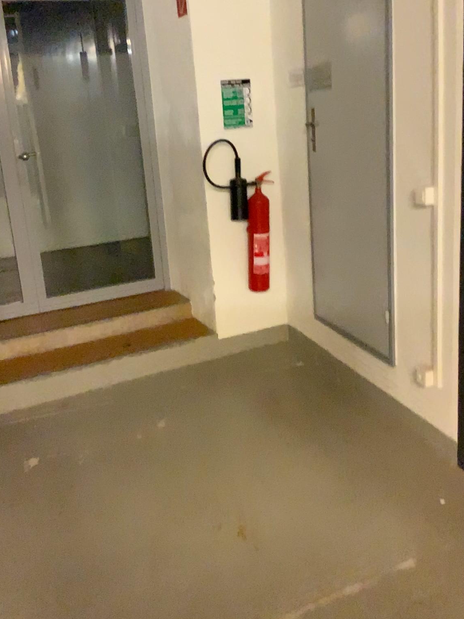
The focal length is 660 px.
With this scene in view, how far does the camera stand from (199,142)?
384 cm

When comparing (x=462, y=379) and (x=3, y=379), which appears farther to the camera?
(x=3, y=379)

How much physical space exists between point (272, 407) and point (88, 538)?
1305mm

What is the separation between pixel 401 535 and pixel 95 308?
267cm

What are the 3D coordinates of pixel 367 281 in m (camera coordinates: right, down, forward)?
(0.67, -0.14, 3.23)

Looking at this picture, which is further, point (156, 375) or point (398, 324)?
point (156, 375)

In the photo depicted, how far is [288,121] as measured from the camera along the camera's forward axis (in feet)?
12.7

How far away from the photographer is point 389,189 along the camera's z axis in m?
2.88

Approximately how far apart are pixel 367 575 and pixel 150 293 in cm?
283

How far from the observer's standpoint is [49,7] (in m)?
3.99

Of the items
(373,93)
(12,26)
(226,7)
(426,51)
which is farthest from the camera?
(12,26)

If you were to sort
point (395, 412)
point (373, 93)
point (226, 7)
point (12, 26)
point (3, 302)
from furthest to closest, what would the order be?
1. point (3, 302)
2. point (12, 26)
3. point (226, 7)
4. point (395, 412)
5. point (373, 93)

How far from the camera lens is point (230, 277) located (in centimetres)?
412

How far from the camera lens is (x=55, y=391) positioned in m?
3.72

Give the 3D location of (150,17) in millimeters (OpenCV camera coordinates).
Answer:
(-534, -1906, 4179)

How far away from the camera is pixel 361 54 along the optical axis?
291 cm

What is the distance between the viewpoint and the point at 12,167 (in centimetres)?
410

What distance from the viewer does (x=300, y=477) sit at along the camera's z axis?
288 centimetres

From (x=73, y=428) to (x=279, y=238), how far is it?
1723mm

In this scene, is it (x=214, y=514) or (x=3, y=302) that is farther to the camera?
(x=3, y=302)

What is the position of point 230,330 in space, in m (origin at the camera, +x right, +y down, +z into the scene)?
(-0.01, 0.13, 4.23)

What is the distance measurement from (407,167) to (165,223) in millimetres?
2129

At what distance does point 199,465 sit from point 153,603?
87 centimetres
